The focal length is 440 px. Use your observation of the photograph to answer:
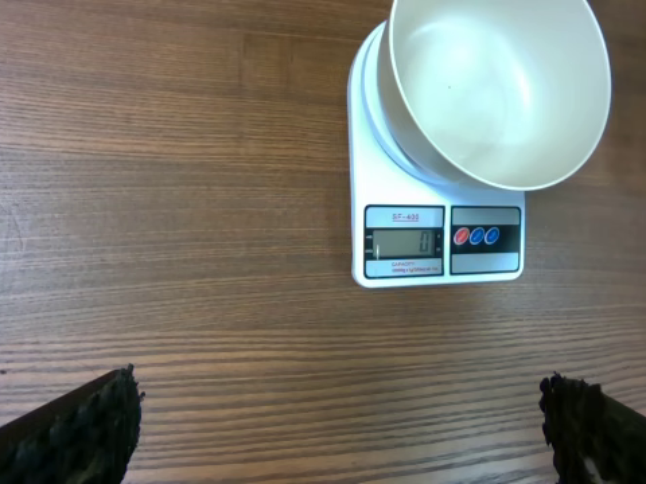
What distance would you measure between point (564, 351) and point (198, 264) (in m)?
0.329

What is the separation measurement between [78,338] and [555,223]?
0.394 m

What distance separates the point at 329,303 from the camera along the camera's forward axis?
33.3 centimetres

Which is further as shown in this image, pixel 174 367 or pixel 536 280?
pixel 536 280

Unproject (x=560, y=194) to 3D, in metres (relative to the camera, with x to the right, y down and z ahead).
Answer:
(0.224, -0.045, 0.396)

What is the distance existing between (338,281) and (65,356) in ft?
0.615

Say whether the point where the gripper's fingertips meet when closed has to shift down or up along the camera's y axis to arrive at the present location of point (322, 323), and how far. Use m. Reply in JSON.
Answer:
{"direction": "down", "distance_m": 0.027}

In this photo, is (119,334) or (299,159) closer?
(119,334)

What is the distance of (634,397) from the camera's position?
404 millimetres

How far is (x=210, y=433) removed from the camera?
306 mm

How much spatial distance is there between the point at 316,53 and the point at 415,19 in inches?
3.18

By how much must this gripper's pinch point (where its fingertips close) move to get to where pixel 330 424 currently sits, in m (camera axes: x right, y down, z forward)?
(0.001, 0.103, 0.233)

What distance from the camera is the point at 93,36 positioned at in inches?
11.95

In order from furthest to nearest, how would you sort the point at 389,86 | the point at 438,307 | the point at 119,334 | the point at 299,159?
the point at 438,307
the point at 299,159
the point at 119,334
the point at 389,86

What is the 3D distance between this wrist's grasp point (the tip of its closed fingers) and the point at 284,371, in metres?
0.236

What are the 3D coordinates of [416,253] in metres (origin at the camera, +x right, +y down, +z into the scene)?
(0.073, 0.009, 0.333)

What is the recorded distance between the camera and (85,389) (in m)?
0.083

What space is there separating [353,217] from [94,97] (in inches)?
7.61

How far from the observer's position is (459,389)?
1.170ft

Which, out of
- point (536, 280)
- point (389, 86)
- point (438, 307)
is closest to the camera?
point (389, 86)

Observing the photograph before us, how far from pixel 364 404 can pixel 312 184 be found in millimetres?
173

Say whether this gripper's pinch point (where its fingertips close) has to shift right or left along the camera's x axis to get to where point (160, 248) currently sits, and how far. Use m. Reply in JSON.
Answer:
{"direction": "left", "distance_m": 0.115}

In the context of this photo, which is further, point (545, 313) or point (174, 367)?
point (545, 313)

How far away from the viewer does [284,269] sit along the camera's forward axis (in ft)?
1.068

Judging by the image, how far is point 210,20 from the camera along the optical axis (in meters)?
0.324

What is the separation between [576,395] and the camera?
8.6 centimetres

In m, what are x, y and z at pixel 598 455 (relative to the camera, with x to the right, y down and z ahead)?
(0.052, 0.040, 0.078)
